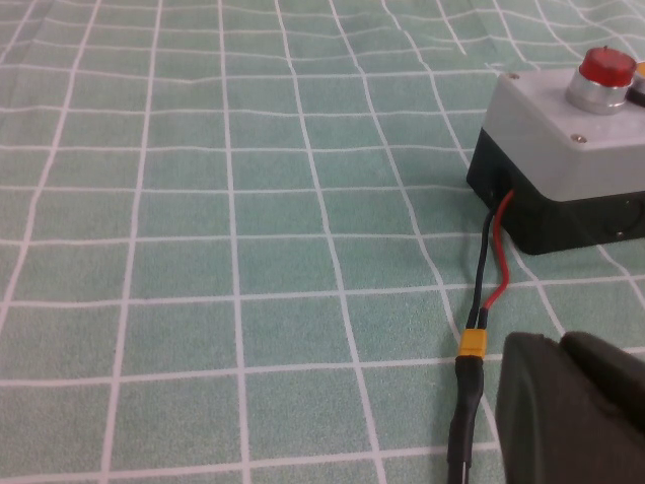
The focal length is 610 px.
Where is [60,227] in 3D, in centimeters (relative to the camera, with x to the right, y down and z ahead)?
(-12.9, -0.7, 30.2)

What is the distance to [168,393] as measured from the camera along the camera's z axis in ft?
0.788

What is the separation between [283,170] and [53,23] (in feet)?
0.785

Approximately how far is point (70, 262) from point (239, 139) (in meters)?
0.131

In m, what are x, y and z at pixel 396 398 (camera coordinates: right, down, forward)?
(0.030, 0.063, 0.247)

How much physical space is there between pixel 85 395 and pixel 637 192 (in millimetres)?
270

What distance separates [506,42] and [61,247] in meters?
0.388

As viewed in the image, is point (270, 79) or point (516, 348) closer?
point (516, 348)

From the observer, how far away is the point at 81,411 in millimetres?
231

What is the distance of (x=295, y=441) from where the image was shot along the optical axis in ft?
0.753

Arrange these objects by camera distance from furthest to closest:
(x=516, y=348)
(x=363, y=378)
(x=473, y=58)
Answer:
(x=473, y=58) → (x=363, y=378) → (x=516, y=348)

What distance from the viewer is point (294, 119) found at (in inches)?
15.56

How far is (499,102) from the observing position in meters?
0.320

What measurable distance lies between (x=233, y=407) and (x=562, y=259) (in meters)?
0.184

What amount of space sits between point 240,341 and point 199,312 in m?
0.025

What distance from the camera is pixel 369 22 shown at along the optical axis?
51.4 cm

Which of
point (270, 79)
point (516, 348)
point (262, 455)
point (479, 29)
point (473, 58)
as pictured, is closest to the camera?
point (516, 348)

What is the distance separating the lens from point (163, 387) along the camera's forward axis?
0.794 feet

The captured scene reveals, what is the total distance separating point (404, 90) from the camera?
43.1 centimetres

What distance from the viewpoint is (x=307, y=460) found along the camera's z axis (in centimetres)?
22.5

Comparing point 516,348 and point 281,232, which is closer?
point 516,348

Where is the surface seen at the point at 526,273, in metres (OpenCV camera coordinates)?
(0.101, 0.016, 0.307)

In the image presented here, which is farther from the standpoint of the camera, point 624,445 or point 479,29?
point 479,29
